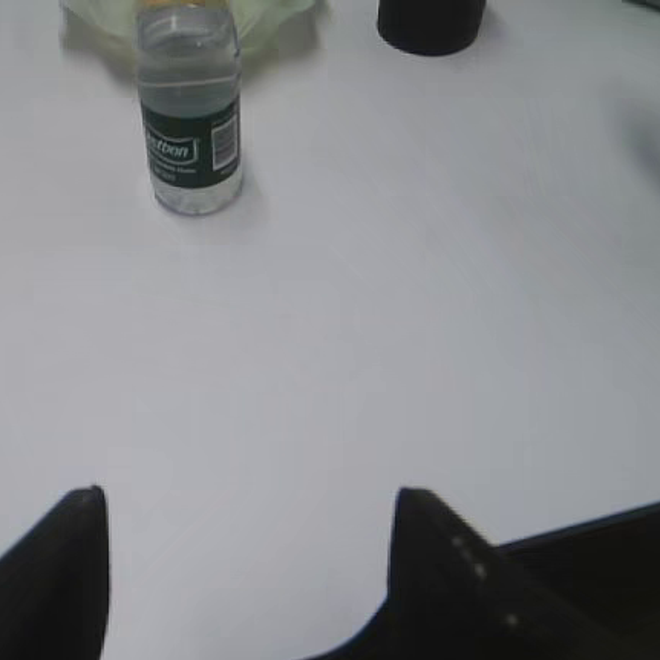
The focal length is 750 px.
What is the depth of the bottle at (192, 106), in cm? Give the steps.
True size ≈ 5.3 cm
Opposite edges: (143, 107), (238, 106)
Size in pixels = √((238 - 143)² + (107 - 106)²) = 95 px
Depth = focal length × true size / size in pixels = 750 × 5.3 / 95 = 41.8 cm
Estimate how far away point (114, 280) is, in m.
0.45
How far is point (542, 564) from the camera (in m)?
0.35
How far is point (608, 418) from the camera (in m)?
0.39
